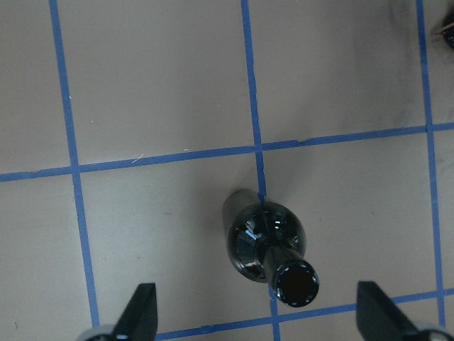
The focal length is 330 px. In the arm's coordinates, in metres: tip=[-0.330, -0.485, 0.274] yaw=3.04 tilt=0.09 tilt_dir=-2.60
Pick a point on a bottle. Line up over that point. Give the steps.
Bottle: pixel (265, 237)
Where the gripper would land: (232, 228)
Offset right in the image ≈ 0.025 m
Offset up in the image ≈ -0.002 m
Image right, in the arm's axes = (cos(yaw), sin(yaw)) = (cos(3.04), sin(3.04)) = (-0.995, 0.101)
Image up, in the arm's axes = (-sin(yaw), cos(yaw)) = (-0.101, -0.995)
Move = offset right × image right + offset up × image up = 0.025 × (-0.995, 0.101) + (-0.002) × (-0.101, -0.995) = (-0.025, 0.005) m
Goal = tip + move = (-0.330, -0.485) + (-0.025, 0.005) = (-0.355, -0.480) m
Distance to move = √((-0.025)² + 0.005²) = 0.025 m
Already lined up (within 0.02 m)? 0.025 ≥ 0.02, so no
